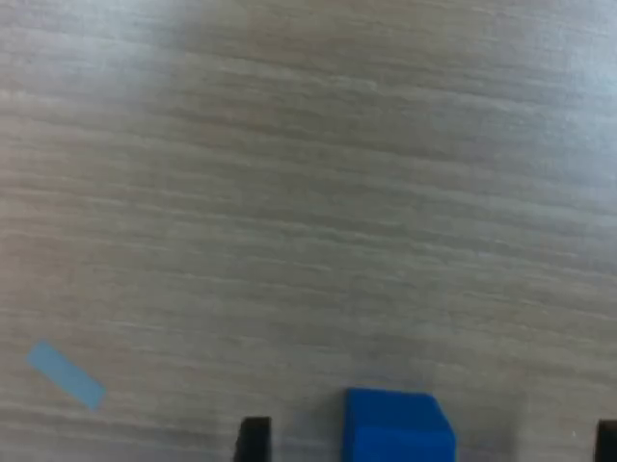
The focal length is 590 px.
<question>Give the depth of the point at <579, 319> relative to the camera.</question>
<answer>17.0 centimeters</answer>
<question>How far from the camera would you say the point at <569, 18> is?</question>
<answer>16.0 centimeters</answer>
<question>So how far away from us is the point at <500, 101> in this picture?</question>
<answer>16.2 centimeters</answer>
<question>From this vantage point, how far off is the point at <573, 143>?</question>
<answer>16.4 centimeters</answer>
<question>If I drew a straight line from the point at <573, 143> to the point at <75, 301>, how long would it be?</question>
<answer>14.4 centimeters</answer>
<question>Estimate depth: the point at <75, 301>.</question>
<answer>16.4 centimeters</answer>
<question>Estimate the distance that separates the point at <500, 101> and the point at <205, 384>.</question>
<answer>11.4 centimeters</answer>
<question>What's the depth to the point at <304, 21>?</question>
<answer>15.8 centimeters</answer>
